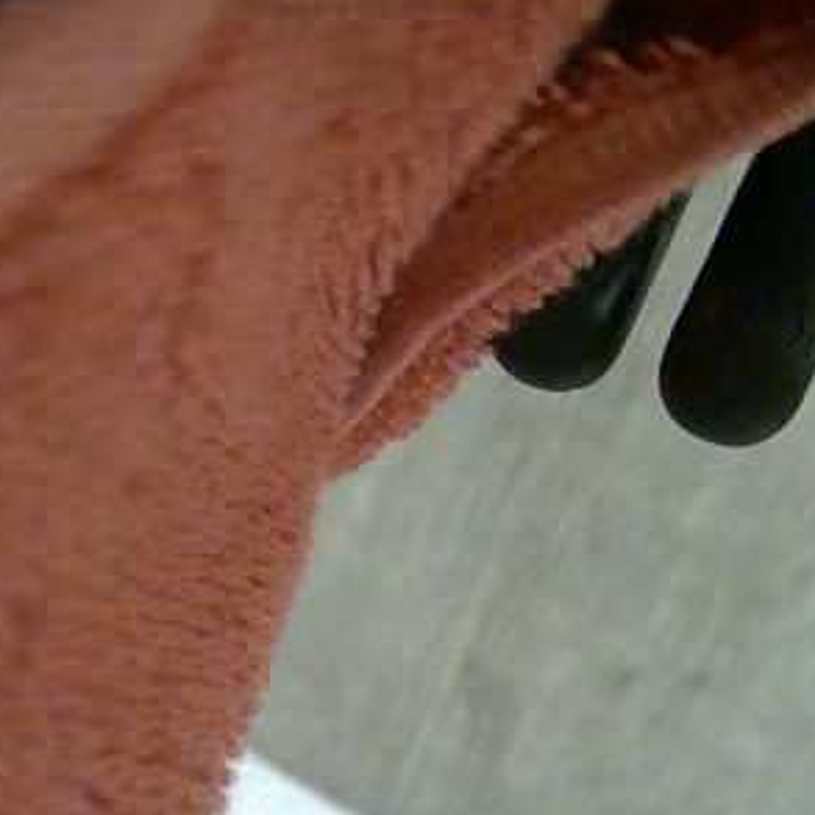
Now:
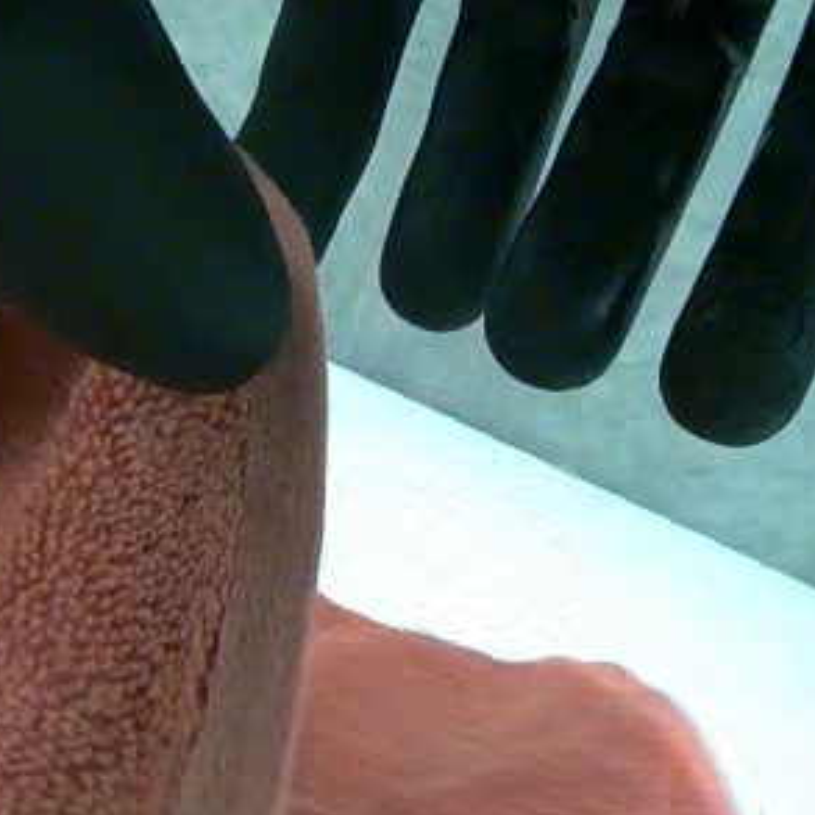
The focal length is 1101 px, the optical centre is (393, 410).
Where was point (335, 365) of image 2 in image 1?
out of view
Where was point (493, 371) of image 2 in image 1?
out of view
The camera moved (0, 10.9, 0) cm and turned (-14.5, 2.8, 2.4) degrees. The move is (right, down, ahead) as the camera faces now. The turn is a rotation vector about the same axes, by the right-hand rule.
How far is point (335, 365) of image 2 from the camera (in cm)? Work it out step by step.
In image 1: out of view, so can't triangulate
Depth by eye ~ 69.9 cm
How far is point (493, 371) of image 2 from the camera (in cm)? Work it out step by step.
In image 1: out of view, so can't triangulate
Depth by eye ~ 66.7 cm
